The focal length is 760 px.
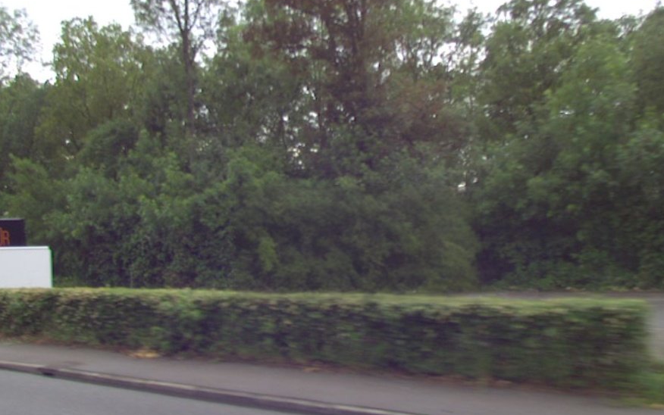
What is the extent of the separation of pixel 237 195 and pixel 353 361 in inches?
802

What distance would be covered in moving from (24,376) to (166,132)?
24395 millimetres

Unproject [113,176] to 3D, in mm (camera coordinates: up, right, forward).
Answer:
(1517, -10949, 37256)

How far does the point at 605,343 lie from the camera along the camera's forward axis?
7.57 meters

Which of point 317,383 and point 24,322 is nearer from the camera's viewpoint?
point 317,383

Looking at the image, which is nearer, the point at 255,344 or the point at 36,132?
the point at 255,344

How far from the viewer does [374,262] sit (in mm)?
25657

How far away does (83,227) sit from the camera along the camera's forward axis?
32.6m

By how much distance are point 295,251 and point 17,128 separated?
26.5 metres

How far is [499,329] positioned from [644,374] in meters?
1.46

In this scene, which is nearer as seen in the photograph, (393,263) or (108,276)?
(393,263)

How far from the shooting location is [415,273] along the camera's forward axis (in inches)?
972

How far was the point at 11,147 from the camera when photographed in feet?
143

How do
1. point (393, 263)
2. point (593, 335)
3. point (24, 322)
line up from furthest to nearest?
point (393, 263) → point (24, 322) → point (593, 335)

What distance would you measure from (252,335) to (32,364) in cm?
372

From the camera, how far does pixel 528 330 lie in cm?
803

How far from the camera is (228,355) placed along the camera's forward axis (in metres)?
10.6

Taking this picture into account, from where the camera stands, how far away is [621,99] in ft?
75.0

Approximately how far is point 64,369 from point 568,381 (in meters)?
7.07

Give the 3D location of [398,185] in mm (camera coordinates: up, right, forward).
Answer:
(799, 2494, 29492)

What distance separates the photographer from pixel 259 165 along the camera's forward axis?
31903 millimetres

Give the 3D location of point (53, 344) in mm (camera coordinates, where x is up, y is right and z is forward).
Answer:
(-2426, -5134, 13396)

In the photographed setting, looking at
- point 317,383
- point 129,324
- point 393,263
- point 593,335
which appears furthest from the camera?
point 393,263
